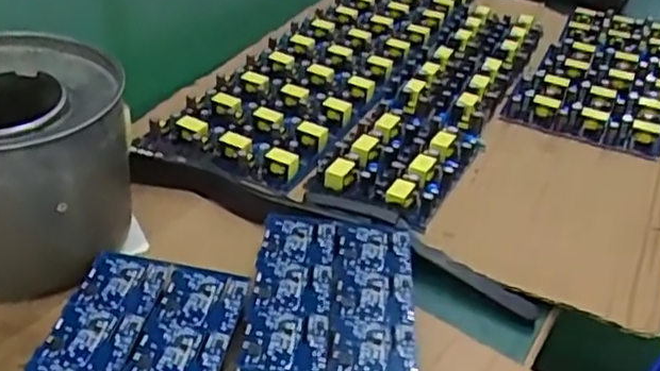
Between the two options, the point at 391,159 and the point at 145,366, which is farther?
the point at 391,159

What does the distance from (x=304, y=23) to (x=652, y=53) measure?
1.221ft

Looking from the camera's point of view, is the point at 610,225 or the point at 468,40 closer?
the point at 610,225

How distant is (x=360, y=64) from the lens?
677mm

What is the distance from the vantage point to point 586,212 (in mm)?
643

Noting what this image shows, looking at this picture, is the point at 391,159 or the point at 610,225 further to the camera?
the point at 610,225

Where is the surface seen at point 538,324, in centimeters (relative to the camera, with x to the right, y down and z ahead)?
(12.8, 8.6, 44.0)

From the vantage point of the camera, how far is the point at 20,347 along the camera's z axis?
0.384 metres

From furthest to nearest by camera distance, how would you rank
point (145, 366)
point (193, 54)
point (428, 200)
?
point (193, 54) > point (428, 200) > point (145, 366)

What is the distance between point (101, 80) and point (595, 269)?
496 mm

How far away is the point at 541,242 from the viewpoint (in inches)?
26.56

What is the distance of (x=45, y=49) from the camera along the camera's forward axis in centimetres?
45.4

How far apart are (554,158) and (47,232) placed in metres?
0.405

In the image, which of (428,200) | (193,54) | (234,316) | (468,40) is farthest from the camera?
(193,54)

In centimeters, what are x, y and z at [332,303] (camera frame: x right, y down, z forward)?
(0.1, 6.8, 40.7)

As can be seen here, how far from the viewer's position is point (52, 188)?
1.255 feet

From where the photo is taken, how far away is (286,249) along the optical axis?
0.444 m

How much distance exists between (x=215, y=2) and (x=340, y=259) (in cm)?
91.1

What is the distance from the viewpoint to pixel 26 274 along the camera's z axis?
403mm

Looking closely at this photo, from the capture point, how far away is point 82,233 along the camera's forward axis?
41.3cm

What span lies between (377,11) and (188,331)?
0.522m

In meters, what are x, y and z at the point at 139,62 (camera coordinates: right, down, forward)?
(-0.363, -0.236, 1.322)

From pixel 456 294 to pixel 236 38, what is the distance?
37.39 inches
